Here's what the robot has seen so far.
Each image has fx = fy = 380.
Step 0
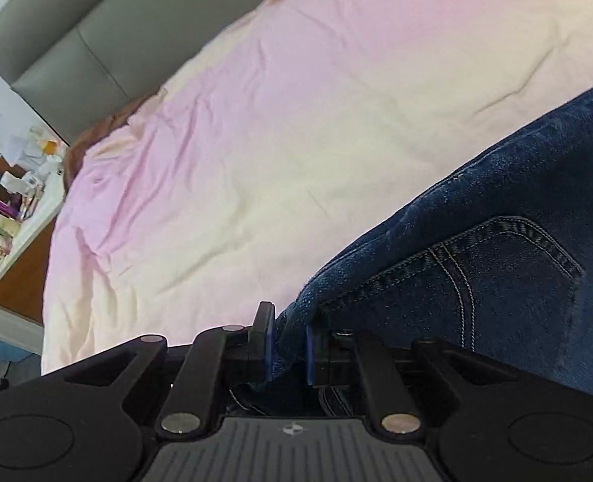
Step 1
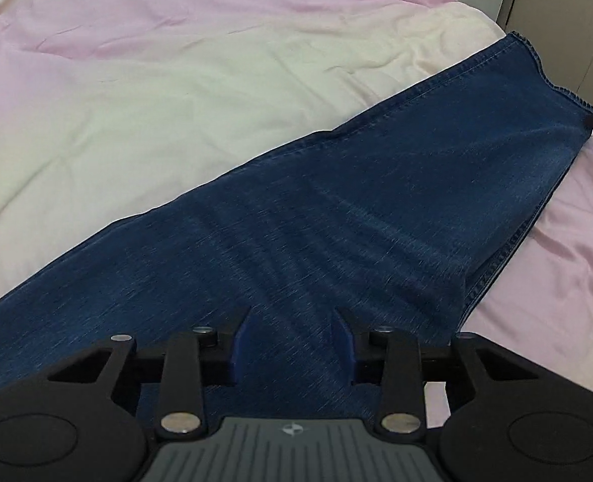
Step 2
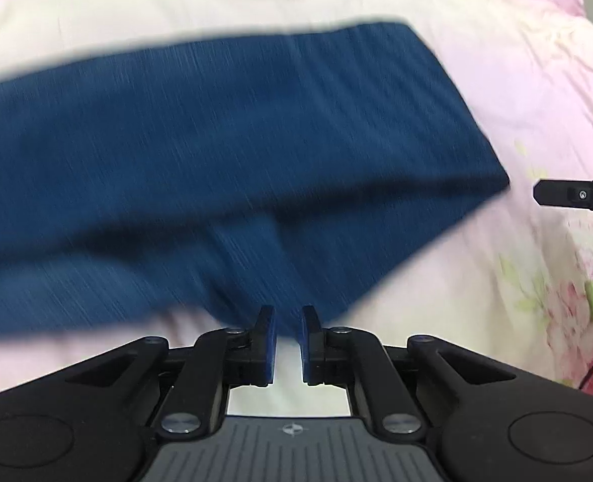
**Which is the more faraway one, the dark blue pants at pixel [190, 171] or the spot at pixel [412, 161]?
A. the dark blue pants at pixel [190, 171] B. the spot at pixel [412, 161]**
B. the spot at pixel [412, 161]

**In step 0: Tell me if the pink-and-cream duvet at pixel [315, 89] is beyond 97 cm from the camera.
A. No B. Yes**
A. No

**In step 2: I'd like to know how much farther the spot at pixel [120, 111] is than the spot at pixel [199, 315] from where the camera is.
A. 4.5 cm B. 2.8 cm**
A. 4.5 cm

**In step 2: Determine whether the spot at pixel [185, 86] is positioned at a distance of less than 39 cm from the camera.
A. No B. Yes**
B. Yes

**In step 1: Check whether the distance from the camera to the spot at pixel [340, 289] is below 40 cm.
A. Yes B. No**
A. Yes

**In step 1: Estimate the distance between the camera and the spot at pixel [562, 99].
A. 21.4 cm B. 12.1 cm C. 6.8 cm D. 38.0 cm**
D. 38.0 cm

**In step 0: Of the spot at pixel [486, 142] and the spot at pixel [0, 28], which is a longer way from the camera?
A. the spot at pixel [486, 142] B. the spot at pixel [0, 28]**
B. the spot at pixel [0, 28]

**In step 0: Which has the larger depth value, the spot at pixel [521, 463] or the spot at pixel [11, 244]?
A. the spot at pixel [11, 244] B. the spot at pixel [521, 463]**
A. the spot at pixel [11, 244]

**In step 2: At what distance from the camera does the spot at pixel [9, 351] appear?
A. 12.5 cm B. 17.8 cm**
B. 17.8 cm

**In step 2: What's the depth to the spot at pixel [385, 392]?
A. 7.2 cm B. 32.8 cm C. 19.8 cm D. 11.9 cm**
A. 7.2 cm

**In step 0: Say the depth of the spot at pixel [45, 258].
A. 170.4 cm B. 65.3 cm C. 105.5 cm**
C. 105.5 cm

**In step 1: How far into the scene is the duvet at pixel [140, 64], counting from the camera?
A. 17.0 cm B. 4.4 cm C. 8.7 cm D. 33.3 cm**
D. 33.3 cm

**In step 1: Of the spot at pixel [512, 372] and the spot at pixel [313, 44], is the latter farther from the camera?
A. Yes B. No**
A. Yes

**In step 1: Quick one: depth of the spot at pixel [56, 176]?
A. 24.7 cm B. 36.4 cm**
A. 24.7 cm

